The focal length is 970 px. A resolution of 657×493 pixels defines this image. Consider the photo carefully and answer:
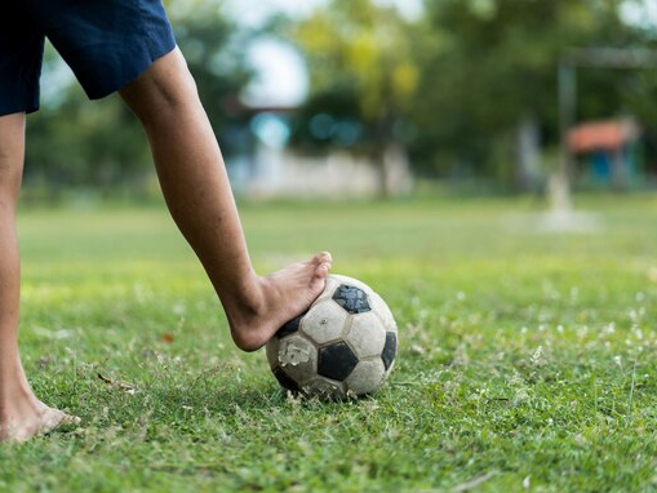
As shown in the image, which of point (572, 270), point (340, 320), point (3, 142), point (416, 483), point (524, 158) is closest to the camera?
point (416, 483)

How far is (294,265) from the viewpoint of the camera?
10.2 feet

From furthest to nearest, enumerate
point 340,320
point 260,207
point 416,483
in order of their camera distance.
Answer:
point 260,207 > point 340,320 > point 416,483

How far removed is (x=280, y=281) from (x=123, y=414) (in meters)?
0.63

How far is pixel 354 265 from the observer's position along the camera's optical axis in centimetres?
885

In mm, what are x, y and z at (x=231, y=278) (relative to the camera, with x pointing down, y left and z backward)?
(92, 281, -2815)

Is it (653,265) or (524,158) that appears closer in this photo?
(653,265)

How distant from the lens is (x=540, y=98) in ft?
135

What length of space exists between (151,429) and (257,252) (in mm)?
8383

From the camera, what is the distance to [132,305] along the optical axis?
18.6 feet

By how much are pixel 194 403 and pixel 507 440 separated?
97 centimetres

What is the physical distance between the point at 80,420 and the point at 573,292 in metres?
4.00

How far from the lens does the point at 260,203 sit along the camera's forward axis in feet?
131

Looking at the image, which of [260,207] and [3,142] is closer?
[3,142]

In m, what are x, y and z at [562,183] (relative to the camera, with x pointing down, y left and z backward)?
(-1.58, -5.90, -24.70)

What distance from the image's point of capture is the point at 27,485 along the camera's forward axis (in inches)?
81.8

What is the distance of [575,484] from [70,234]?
53.0 ft

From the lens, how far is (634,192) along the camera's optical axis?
4096cm

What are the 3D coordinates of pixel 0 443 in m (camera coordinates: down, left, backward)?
(0.50, 0.83, -2.45)

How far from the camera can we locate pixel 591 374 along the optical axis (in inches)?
135

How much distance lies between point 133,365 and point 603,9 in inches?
1486

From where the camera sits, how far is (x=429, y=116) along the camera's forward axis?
4724cm

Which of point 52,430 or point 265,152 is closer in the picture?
point 52,430
